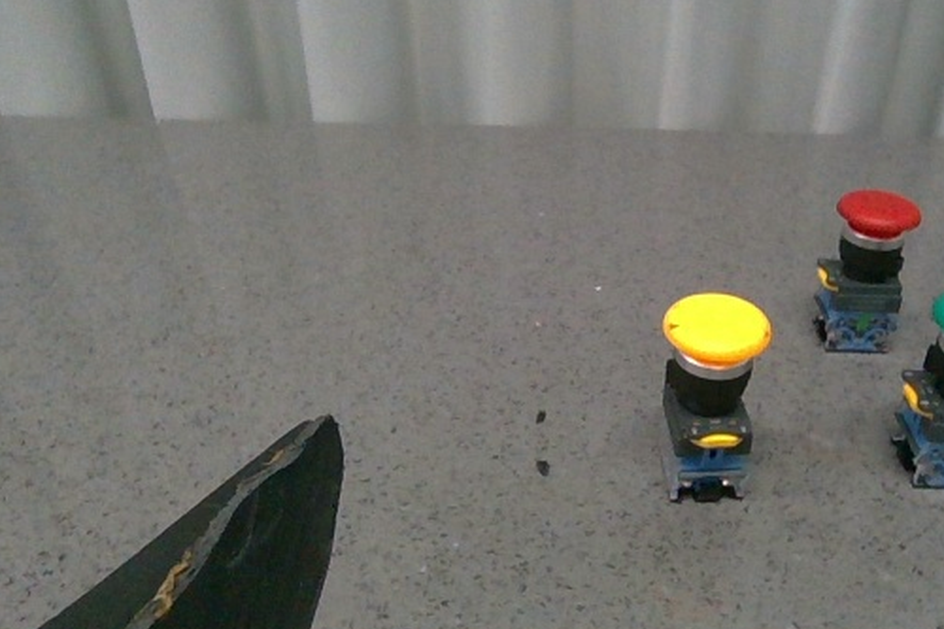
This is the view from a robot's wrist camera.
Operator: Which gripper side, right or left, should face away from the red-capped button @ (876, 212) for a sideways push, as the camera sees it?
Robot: left
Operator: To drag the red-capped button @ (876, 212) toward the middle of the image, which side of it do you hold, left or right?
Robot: left
